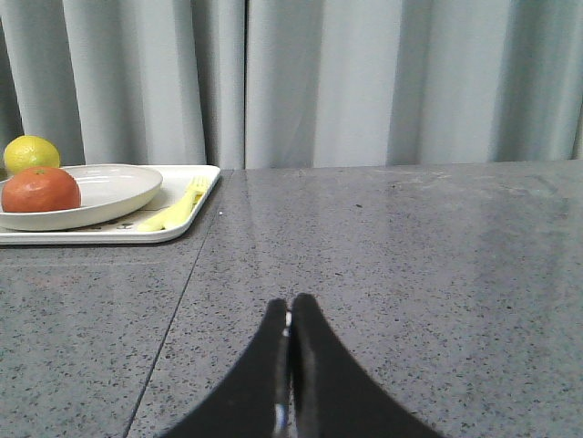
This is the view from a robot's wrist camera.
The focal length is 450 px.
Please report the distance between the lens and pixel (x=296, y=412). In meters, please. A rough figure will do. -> Maybe 0.09 meters.
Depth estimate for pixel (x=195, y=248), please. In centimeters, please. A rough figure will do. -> Roughly 43 centimeters from the viewpoint.
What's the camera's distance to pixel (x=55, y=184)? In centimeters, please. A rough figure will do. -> 46 centimeters or so.
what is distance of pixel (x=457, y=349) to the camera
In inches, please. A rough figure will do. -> Close to 11 inches.
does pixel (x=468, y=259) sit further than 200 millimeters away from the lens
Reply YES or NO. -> YES
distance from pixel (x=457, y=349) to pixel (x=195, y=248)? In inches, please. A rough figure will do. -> The distance is about 10 inches.
